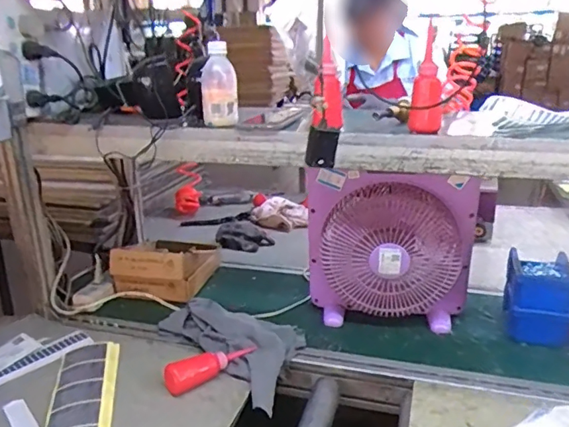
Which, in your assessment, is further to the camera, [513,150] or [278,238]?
[278,238]

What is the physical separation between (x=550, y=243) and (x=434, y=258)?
626mm

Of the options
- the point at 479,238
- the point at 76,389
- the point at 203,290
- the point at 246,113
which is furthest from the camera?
the point at 479,238

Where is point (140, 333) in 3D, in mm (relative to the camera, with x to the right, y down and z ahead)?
(-277, 230, 981)

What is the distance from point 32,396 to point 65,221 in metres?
0.621

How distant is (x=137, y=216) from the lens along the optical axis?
1.288m

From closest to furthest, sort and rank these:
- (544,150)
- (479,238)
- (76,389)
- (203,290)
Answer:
(544,150)
(76,389)
(203,290)
(479,238)

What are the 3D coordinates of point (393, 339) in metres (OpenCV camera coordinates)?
(0.204, 0.234, 0.937)

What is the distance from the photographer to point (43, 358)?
2.930 feet

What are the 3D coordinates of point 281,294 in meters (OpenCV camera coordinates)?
(-0.007, 0.181, 1.126)

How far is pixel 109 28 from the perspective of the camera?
1.116 m

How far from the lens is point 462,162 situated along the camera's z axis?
75.0 centimetres

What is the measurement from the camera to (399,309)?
0.957 metres

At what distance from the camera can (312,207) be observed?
3.185 ft

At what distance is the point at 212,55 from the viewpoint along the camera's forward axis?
33.32 inches

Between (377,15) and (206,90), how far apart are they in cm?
90.1

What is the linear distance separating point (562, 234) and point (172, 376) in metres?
1.206

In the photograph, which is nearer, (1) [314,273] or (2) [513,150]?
(2) [513,150]

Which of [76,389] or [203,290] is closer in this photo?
[76,389]

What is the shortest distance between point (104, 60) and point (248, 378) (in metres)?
0.782

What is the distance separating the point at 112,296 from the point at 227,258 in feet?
0.997

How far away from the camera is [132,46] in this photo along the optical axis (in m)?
1.298

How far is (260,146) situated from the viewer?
2.772 ft
